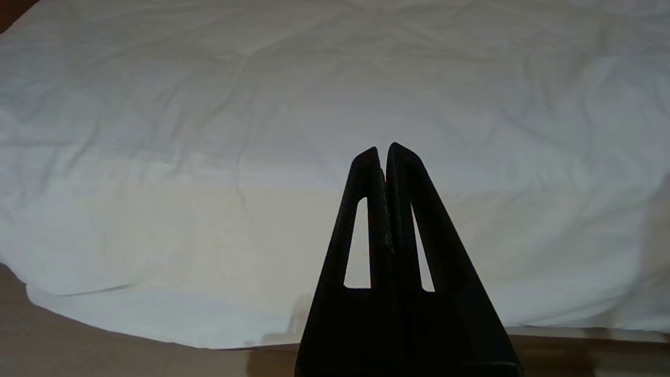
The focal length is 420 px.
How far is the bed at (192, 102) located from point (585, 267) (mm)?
423

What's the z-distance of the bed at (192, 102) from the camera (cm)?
42.3

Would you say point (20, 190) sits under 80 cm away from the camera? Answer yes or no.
yes

